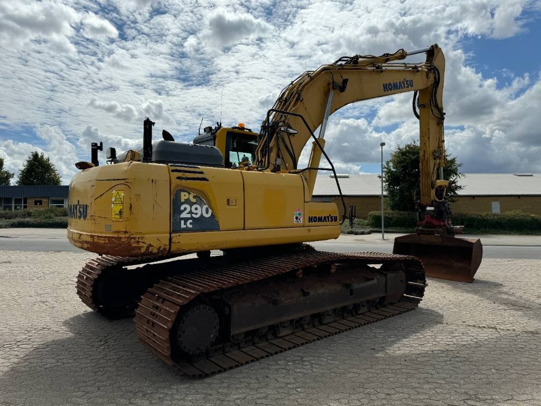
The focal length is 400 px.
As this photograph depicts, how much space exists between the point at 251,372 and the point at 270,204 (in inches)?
79.4

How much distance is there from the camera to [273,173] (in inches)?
209

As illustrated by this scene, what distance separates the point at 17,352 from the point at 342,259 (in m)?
4.23

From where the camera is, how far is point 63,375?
160 inches

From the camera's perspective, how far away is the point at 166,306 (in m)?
4.12

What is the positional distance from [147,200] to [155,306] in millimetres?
1136

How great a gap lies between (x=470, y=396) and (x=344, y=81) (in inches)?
213

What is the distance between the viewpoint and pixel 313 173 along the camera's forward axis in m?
6.55

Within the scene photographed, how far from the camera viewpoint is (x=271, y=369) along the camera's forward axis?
4199 mm

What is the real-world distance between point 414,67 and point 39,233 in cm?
2294

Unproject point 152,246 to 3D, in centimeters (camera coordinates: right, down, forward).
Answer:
(-123, 45, 416)

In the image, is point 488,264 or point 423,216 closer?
point 423,216

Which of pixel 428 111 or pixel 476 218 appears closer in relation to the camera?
pixel 428 111

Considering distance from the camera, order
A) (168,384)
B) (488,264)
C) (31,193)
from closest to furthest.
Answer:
(168,384) → (488,264) → (31,193)

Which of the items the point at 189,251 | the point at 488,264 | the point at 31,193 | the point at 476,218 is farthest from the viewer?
the point at 31,193

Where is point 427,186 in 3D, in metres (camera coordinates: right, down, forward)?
(3.68, -0.38, 9.38)

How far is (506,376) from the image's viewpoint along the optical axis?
3.98 meters

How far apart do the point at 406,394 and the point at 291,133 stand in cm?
408

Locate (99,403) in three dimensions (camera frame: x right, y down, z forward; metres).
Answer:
(-1.49, 1.74, 3.48)

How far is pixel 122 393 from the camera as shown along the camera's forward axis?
367 centimetres

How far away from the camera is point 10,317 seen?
6090 millimetres

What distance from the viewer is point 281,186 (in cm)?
527

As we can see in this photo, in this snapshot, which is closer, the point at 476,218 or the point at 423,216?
the point at 423,216
